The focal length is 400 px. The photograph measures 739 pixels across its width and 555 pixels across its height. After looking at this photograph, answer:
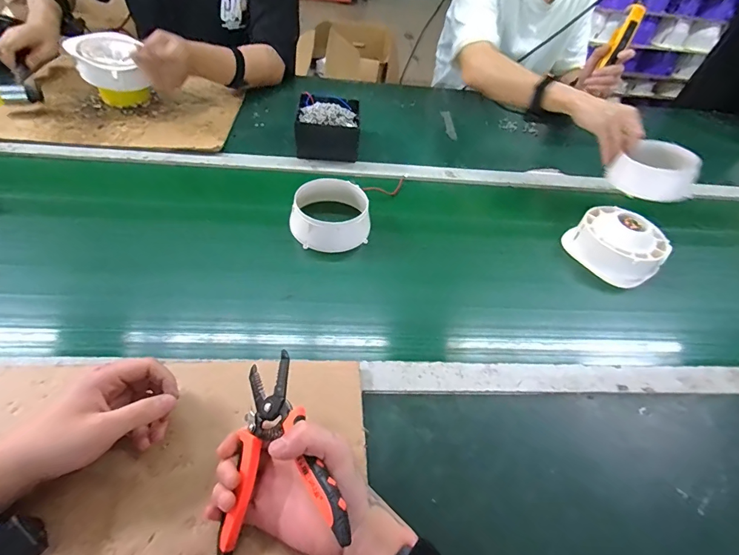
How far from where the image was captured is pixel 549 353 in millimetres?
513

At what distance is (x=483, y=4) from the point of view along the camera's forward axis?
883mm

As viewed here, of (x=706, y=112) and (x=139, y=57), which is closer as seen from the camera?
(x=139, y=57)

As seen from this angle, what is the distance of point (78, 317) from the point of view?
1.626 feet

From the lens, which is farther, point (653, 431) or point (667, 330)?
point (667, 330)

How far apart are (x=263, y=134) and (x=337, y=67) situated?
0.923 m

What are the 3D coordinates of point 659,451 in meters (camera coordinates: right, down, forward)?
(0.314, 0.188, 0.430)

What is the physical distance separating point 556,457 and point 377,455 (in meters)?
0.188

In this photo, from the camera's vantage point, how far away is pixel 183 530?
33.5cm

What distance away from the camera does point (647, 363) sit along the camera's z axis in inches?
20.10

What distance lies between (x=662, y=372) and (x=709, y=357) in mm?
84

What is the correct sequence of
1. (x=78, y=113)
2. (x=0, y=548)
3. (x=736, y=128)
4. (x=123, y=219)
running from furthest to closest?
(x=736, y=128) > (x=78, y=113) > (x=123, y=219) > (x=0, y=548)

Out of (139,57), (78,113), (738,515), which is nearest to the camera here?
(738,515)

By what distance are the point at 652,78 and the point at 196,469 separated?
6.708ft

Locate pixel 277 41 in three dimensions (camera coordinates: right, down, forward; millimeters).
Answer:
(-226, -578, 971)

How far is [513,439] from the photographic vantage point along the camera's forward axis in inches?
16.74

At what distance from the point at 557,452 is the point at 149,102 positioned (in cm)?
97.2

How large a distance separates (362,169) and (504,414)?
50.9cm

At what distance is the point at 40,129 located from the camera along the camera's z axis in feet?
2.386

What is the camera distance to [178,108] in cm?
83.3

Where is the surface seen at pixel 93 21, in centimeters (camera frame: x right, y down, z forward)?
(-71.2, -66.1, 102.3)

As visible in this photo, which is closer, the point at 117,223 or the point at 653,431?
the point at 653,431

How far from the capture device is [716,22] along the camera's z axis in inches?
56.92
